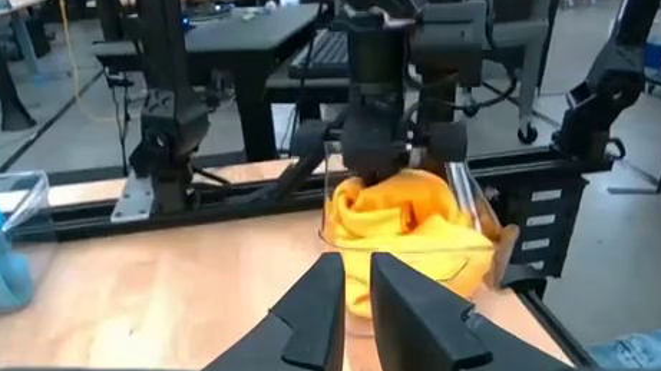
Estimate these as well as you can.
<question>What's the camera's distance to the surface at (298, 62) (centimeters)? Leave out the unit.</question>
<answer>103.2</answer>
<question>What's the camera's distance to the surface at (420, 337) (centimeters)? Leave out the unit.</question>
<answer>7.0</answer>
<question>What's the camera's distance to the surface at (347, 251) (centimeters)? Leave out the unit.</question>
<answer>46.5</answer>
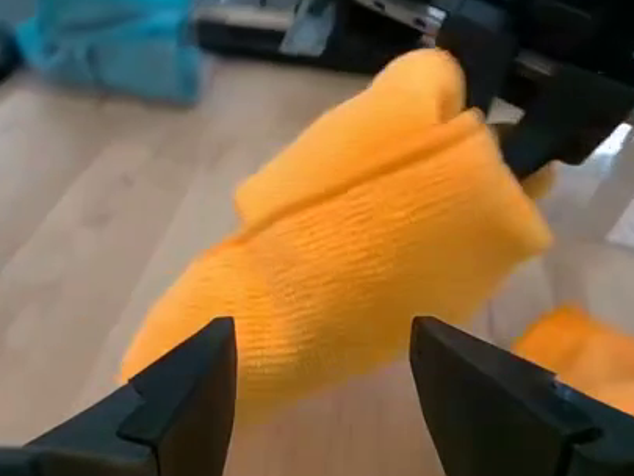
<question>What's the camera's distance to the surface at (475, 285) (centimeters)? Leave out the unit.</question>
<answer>14.5</answer>
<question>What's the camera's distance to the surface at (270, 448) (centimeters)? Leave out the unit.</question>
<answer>25.9</answer>
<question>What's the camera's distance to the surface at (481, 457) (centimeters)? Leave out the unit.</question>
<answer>7.8</answer>
